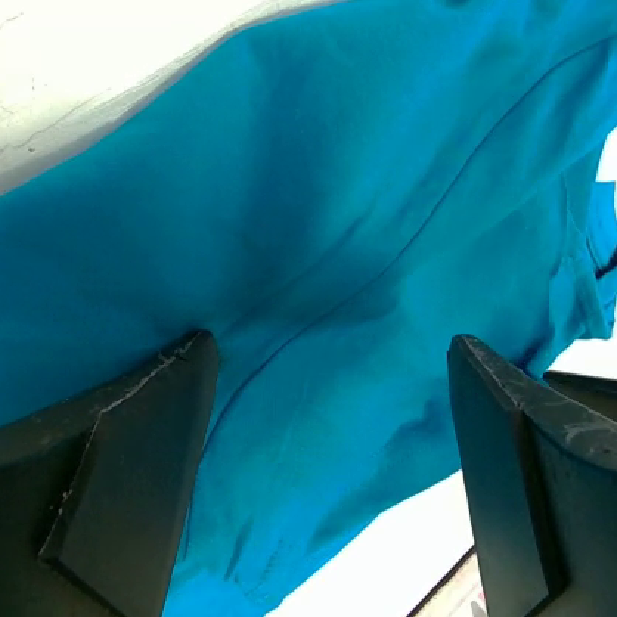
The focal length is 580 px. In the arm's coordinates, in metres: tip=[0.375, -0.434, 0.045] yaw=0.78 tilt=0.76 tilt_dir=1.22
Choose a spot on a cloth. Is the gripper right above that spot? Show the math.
Cloth: at (357, 189)
Where the gripper would land: (285, 311)
Offset right in the picture ≈ 0.023 m
Offset up in the picture ≈ 0.031 m
Picture right, in the arm's axes = (cos(yaw), sin(yaw)) = (cos(0.78), sin(0.78)) = (0.711, 0.703)
Picture up, in the arm's axes = (-sin(yaw), cos(yaw)) = (-0.703, 0.711)
Move = offset right × picture right + offset up × picture up = 0.023 × (0.711, 0.703) + 0.031 × (-0.703, 0.711) = (-0.005, 0.038) m
New position = tip + move = (0.375, -0.434) + (-0.005, 0.038) = (0.370, -0.396) m
Length of the move = √((-0.005)² + 0.038²) = 0.038 m
Lined up (within 0.02 m)? 0.038 ≥ 0.02, so no
